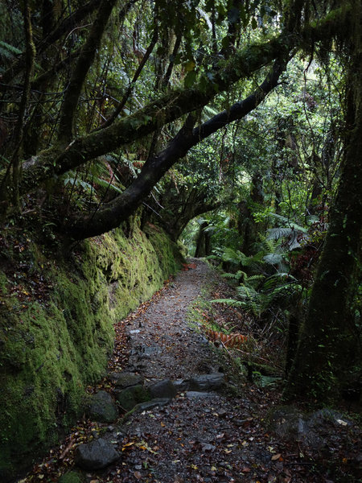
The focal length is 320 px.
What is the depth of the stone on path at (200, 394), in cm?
408.2
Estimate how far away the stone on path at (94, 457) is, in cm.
269.9
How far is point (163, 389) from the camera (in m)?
4.11
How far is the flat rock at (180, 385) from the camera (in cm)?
439.8
